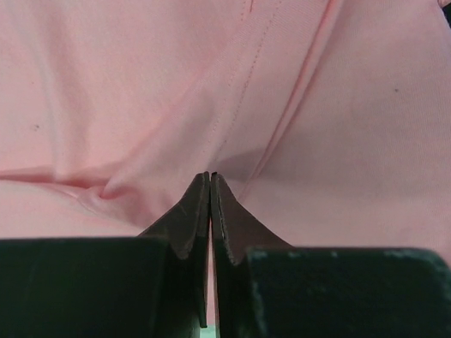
Q: What forward advance puts the fingertips level with the pink cloth at x=112, y=66?
A: Ignoring sideways offset, the pink cloth at x=112, y=66 is ahead of the fingertips along the tool axis by 4.5 cm.
Q: does the gripper's pointing line pass within 3 cm of the pink cloth at x=112, y=66
A: No
